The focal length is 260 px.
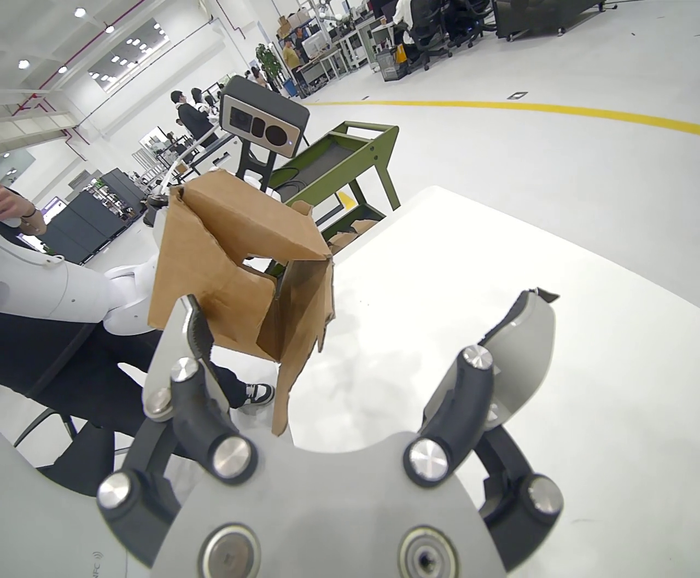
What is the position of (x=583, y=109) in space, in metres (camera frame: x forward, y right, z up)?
(1.517, 1.509, 1.056)

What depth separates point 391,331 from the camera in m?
0.50

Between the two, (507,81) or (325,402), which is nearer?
(325,402)

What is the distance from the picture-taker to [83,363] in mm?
633

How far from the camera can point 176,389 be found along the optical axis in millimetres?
74

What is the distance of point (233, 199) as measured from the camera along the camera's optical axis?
137mm

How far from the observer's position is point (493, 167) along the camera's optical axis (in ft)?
5.18

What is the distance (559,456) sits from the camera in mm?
283

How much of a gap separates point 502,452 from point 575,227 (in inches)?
55.45

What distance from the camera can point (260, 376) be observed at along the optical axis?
1371 millimetres

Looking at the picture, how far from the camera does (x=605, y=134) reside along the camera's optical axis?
130.8 cm

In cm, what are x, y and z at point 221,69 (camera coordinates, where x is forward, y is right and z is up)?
(522.8, -256.6, 431.1)

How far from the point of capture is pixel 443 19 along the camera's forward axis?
3.12 meters

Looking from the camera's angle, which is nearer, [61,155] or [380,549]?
[380,549]

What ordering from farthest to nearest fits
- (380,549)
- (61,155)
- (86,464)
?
(61,155) > (86,464) > (380,549)

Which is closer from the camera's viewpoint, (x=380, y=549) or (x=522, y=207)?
(x=380, y=549)

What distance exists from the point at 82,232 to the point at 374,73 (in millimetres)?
5646

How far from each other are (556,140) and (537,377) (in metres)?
2.00

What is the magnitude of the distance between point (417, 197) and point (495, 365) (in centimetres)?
70.0

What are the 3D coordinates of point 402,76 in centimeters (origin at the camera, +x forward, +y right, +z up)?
(371.3, 84.9, 292.8)

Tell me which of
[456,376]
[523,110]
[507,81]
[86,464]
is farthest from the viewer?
[507,81]

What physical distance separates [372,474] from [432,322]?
44.6 centimetres

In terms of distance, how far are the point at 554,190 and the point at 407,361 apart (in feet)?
4.47
